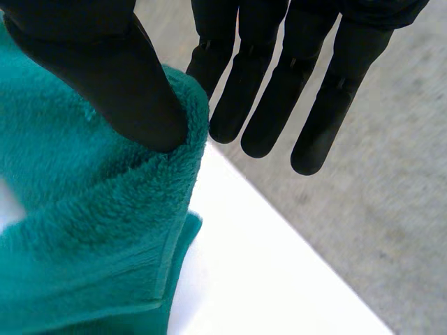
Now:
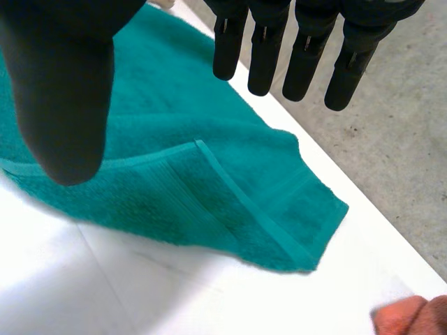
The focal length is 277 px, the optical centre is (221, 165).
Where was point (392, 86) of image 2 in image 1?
[331, 162]
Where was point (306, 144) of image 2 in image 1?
[265, 212]
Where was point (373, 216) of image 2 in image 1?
[325, 276]
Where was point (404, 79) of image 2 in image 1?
[340, 157]
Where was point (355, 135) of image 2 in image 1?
[306, 202]
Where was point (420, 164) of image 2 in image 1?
[359, 227]
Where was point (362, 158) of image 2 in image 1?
[313, 221]
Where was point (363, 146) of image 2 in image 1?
[313, 212]
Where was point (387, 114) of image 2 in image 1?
[329, 185]
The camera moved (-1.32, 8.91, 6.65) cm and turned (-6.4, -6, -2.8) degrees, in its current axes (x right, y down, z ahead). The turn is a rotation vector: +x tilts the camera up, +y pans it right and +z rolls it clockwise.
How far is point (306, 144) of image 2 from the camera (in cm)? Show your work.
In image 1: (265, 212)
Lens distortion: small
Corrected for the turn = (265, 212) rotated by (6.4, 6, 2.8) degrees = (293, 184)
Shift in y = 184 − 144 = 40 px
Pixels from centre = 184 − 165 = 19 px
Depth = (focal length × move down − pixels from centre × move ahead) ÷ shift = (277 × 8.91 − 19 × 6.65) ÷ 40 = (2468.07 − 126.35) ÷ 40 = 2341.72 ÷ 40 = 58.5 cm
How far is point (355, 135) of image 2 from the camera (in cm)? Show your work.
In image 1: (306, 202)
Lens distortion: small
Corrected for the turn = (306, 202) rotated by (6.4, 6, 2.8) degrees = (337, 177)
Shift in y = 177 − 135 = 42 px
Pixels from centre = 177 − 165 = 12 px
Depth = (focal length × move down − pixels from centre × move ahead) ÷ shift = (277 × 8.91 − 12 × 6.65) ÷ 42 = (2468.07 − 79.8) ÷ 42 = 2388.27 ÷ 42 = 56.9 cm
